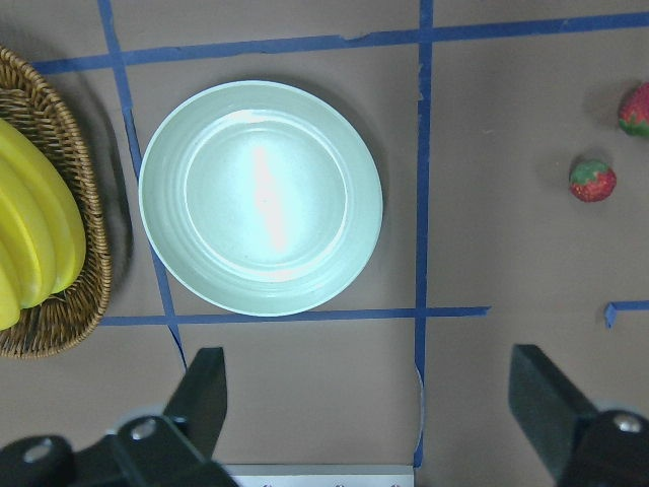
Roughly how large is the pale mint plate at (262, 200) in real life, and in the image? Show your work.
Real size: about 19.6 cm
Opposite edges: (139, 198), (381, 198)
Apparent size = 381 - 139 = 242 px
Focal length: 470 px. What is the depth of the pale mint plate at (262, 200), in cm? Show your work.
Distance from the camera = focal length * real size / apparent size = 470 * 19.6 / 242 = 38.1 cm
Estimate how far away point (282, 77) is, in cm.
36.6
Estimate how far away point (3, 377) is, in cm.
49.7
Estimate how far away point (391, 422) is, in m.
0.491
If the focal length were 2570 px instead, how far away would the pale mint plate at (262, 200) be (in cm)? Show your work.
Distance from the camera = focal length * real size / apparent size = 2570 * 19.6 / 242 = 208.1 cm
